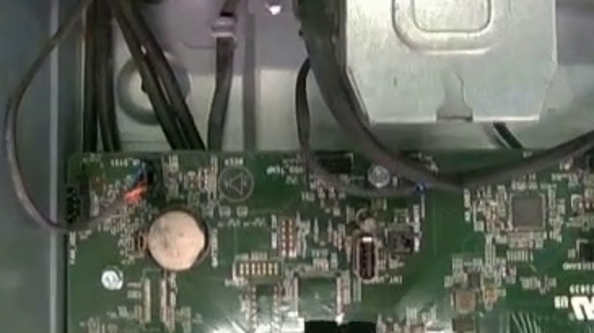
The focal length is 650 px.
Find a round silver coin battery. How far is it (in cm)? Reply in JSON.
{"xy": [174, 236], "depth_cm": 22.1}
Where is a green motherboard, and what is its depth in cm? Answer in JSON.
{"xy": [511, 267], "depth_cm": 22.5}
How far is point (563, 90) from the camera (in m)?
0.241
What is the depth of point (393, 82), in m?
0.147
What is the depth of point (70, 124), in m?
0.235
